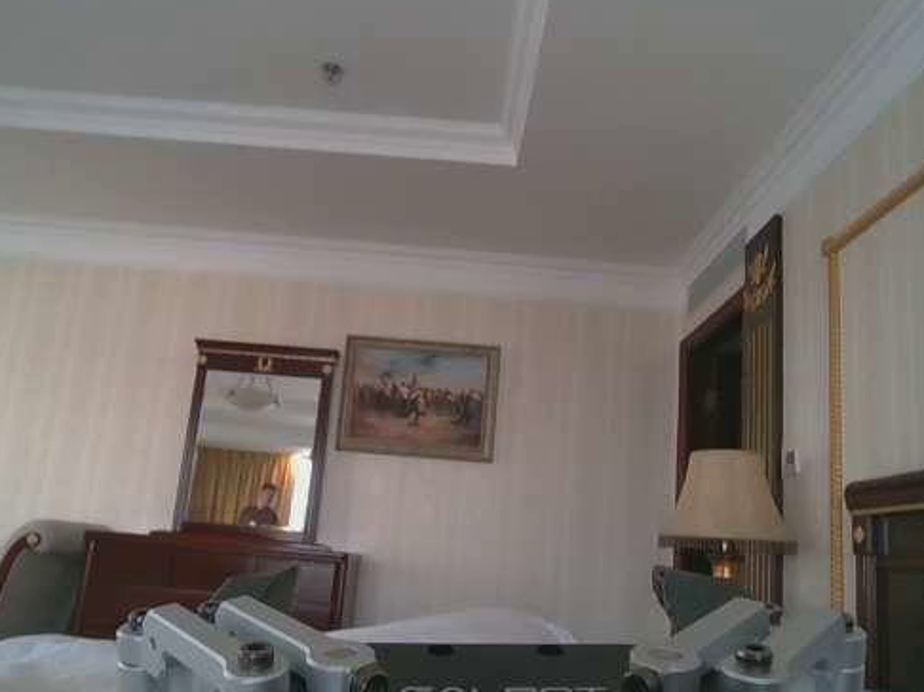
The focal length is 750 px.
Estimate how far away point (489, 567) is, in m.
3.660
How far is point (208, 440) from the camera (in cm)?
373.3
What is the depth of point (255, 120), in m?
3.015
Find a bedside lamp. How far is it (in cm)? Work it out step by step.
Position in the image: (727, 506)
Edge pixels: (692, 453), (737, 570)
Apparent size = sqrt((737 - 692)^2 + (570 - 453)^2) = 125 px
Actual size ≈ 40.3 cm
Distance = focal length * actual size / apparent size = 750 * 40.3 / 125 = 241.8 cm
